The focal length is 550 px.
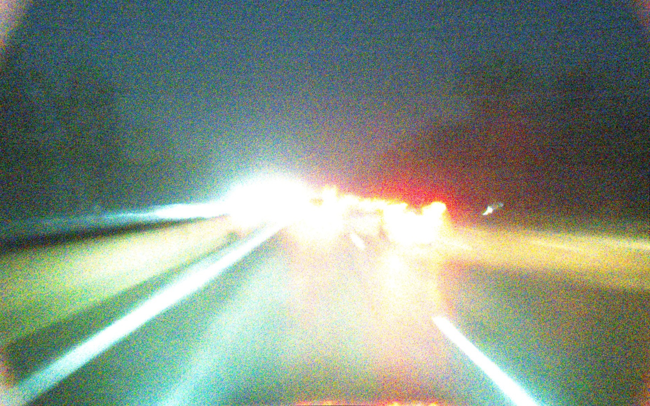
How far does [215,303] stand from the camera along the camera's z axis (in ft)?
26.5

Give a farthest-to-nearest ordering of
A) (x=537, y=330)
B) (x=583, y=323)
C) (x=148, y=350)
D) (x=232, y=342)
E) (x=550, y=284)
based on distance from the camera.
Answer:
(x=550, y=284)
(x=583, y=323)
(x=537, y=330)
(x=232, y=342)
(x=148, y=350)

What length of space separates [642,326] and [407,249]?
1126cm

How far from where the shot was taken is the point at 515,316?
7.38 m

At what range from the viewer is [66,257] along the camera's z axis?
755 centimetres

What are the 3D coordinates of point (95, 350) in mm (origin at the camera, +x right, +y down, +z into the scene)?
(-2395, 1463, 5571)

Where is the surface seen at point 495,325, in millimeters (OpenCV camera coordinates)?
(2078, 1514, 6894)

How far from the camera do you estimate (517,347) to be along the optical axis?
5849mm

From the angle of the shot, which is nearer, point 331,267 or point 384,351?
point 384,351

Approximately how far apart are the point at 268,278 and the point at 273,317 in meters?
3.67

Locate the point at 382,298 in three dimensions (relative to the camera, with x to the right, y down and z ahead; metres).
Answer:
(0.83, 1.49, 8.69)

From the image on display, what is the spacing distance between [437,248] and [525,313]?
1059cm

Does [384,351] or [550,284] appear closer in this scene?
[384,351]

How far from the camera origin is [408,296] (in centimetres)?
896

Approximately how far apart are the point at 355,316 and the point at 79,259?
4.07 m

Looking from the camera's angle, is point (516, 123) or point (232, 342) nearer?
point (232, 342)

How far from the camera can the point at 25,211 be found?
183ft

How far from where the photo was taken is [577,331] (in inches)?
260

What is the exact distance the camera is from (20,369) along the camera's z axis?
4.98 m

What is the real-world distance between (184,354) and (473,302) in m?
4.64

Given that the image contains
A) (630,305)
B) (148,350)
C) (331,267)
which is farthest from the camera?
(331,267)

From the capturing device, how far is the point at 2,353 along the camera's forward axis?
215 inches

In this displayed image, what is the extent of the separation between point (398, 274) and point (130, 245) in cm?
530
